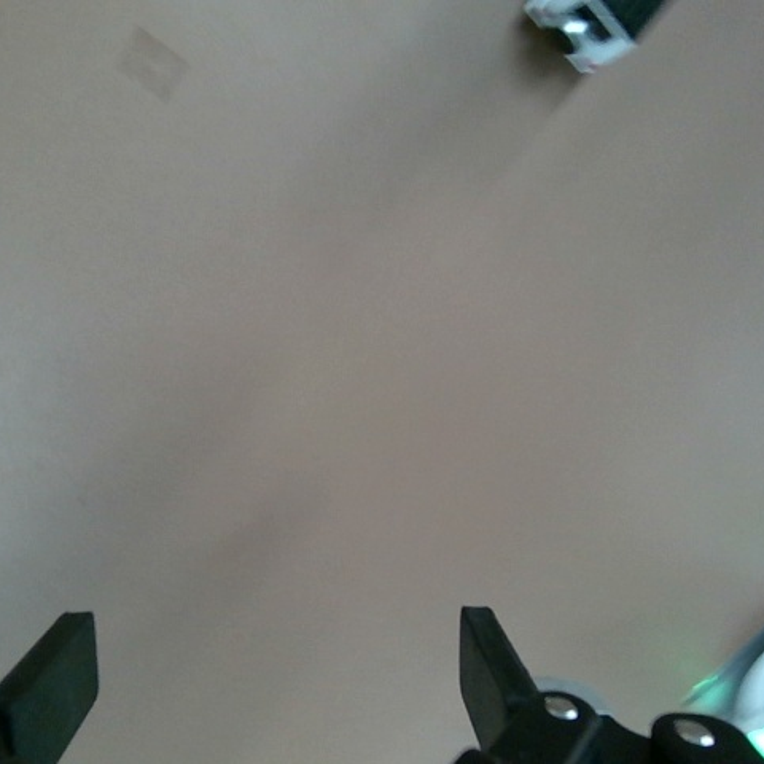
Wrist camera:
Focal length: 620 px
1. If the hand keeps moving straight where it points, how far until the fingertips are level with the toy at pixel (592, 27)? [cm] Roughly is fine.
Roughly 19 cm
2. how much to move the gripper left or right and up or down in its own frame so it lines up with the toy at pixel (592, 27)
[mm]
Right: 156 mm / up: 241 mm
